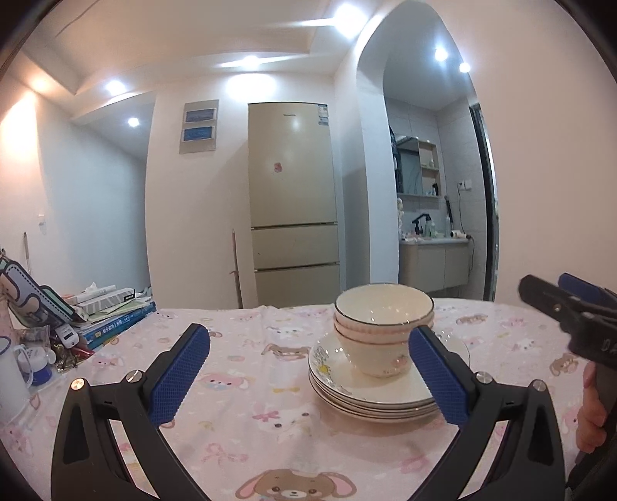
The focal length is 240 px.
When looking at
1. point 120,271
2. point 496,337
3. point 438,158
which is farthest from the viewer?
point 120,271

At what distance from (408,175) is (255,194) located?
1493 millimetres

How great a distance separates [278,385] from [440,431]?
20.9 centimetres

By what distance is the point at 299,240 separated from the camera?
4.508 ft

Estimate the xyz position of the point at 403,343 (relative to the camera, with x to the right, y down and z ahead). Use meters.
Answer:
(0.095, 0.085, 0.209)

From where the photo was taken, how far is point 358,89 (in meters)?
1.422

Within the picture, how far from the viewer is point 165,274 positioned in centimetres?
166.8

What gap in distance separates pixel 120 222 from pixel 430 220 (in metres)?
3.887

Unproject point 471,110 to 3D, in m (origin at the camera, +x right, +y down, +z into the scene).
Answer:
(1.594, -1.432, 1.547)

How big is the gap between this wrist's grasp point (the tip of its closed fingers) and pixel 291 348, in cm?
28.7

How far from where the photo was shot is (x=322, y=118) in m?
1.329

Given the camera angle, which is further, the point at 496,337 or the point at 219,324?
the point at 219,324

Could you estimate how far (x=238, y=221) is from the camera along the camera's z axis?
1.752 metres

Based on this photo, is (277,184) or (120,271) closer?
(277,184)

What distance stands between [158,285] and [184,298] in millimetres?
262

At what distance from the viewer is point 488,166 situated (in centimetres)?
160.3

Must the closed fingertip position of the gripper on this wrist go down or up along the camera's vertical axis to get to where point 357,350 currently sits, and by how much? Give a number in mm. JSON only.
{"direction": "down", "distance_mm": 61}

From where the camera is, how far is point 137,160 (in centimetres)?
296.2

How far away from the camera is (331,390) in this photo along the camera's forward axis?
21.3 centimetres

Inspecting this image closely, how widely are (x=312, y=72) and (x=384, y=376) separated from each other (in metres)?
2.384

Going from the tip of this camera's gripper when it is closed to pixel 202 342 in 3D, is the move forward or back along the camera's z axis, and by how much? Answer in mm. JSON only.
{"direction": "back", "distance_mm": 35}

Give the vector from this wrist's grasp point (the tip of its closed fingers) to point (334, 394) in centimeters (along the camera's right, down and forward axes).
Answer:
(2.8, 10.4, 8.1)

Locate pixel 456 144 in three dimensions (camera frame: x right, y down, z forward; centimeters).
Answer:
(153.5, -115.8, 187.6)

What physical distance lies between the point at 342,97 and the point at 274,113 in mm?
814

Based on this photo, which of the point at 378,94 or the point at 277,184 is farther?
the point at 378,94

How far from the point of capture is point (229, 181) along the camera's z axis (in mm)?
1713

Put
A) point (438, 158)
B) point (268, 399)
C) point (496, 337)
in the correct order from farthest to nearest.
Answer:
point (438, 158) → point (496, 337) → point (268, 399)
